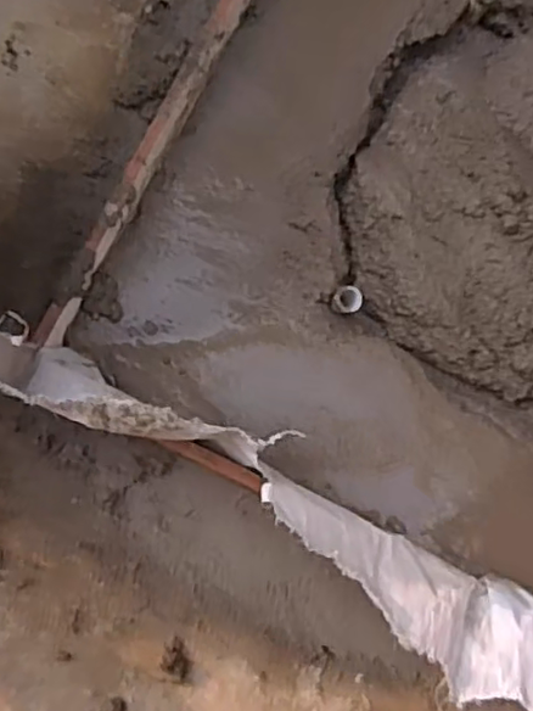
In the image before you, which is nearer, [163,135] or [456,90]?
[163,135]

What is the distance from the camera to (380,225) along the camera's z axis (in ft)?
1.771

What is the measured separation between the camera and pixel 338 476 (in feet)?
1.719

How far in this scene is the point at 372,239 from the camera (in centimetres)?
54.5

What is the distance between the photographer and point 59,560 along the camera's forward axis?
18.80 inches

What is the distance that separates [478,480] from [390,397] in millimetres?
86

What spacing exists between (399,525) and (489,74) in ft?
1.079

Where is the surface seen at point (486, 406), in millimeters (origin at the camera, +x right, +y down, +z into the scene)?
(161, 38, 562)

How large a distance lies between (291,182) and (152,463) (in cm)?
21.6

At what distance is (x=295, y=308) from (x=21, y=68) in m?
0.240

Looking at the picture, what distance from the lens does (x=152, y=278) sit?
1.683ft

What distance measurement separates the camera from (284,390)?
0.521 meters

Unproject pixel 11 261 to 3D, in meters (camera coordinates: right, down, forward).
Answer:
(-0.164, -0.060, 0.490)

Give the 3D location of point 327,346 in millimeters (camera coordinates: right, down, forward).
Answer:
(42, -6, 529)

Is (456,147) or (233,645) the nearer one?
(233,645)

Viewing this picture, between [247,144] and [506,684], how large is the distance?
38.5 cm

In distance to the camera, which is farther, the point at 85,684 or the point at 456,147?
the point at 456,147

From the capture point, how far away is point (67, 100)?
0.507 m

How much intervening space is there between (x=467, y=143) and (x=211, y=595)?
1.165 feet

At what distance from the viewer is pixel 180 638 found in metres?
0.480

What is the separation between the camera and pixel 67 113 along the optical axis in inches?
19.91
